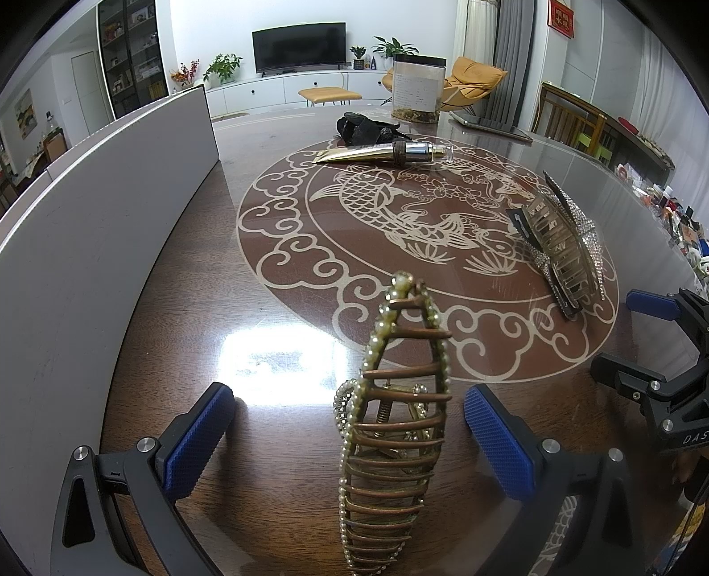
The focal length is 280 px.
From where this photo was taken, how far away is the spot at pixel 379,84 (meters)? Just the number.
2.234

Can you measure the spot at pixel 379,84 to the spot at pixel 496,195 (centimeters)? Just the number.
281.2

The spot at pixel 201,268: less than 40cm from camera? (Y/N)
Y

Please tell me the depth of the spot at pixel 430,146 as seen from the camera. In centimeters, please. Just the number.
24.8

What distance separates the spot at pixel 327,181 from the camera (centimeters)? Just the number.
24.2

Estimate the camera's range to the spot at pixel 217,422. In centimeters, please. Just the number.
9.0

